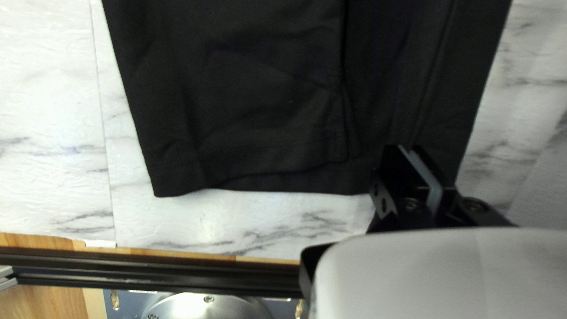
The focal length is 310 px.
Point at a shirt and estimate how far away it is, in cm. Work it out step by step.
Pixel: (254, 112)
Edges: (127, 98), (480, 98)
Size in pixels = 480 - 127 = 353 px
Real size ≈ 21.8 cm
Distance = focal length · real size / size in pixels = 310 · 21.8 / 353 = 19.1 cm
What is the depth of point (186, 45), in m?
0.180
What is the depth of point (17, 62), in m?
0.184
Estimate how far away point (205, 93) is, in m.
0.192
